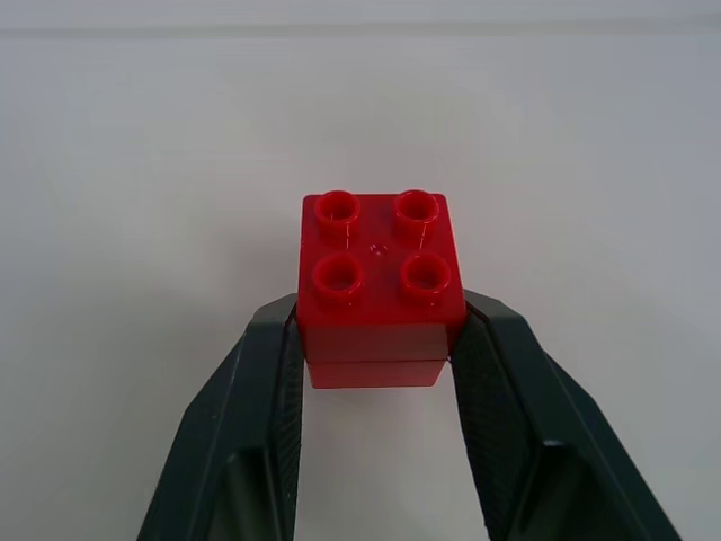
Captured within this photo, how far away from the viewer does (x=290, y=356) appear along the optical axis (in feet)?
0.235

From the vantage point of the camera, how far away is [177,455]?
0.058 metres

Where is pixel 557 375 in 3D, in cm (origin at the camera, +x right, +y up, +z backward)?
(3.0, -1.6, -6.4)

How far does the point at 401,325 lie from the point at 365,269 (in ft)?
0.043

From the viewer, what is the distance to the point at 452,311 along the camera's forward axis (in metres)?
0.081

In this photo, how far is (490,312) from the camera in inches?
3.04

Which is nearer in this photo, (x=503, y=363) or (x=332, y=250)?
(x=503, y=363)

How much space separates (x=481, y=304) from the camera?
82 millimetres

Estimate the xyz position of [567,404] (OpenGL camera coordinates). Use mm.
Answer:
(30, -19, -61)

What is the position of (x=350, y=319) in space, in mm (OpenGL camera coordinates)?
(0, -9, -80)

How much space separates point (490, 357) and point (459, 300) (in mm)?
15

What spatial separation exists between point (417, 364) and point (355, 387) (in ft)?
0.050

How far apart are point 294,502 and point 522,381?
4.1 centimetres

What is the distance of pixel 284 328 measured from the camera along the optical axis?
7.4 centimetres

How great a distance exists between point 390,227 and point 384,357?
0.027 metres

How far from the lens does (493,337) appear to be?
7.1cm

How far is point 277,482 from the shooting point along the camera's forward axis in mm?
61

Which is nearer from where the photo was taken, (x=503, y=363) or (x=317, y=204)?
(x=503, y=363)

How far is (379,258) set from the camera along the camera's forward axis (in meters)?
0.087

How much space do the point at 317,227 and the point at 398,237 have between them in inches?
0.65
